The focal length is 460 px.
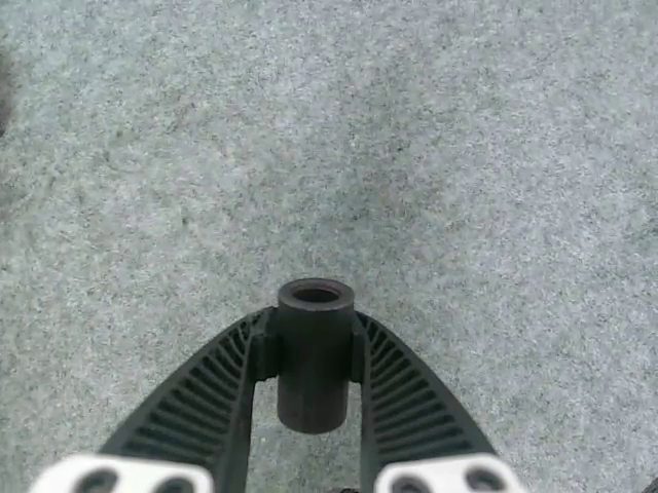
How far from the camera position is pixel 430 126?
0.31m

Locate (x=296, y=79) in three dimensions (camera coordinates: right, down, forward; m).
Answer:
(-0.029, -0.115, 0.319)

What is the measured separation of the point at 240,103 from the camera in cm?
31.5

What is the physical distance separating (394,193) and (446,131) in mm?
57

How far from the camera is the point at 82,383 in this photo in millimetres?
266

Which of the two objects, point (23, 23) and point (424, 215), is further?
point (23, 23)

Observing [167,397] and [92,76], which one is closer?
[167,397]

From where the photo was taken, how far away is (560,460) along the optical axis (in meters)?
0.25

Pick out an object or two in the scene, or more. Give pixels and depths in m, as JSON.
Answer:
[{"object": "black sleeve", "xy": [316, 359], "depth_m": 0.125}]

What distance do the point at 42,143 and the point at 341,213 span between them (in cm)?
20.5

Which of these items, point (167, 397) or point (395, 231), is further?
point (395, 231)

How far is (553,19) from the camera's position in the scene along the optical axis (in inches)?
13.07

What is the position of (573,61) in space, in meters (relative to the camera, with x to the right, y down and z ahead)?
(0.162, -0.129, 0.322)

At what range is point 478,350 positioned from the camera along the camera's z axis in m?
0.27

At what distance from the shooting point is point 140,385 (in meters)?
0.27

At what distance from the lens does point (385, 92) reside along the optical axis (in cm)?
31.6

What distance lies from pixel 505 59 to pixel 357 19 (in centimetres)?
10.8

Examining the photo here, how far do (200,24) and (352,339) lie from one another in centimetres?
29.5
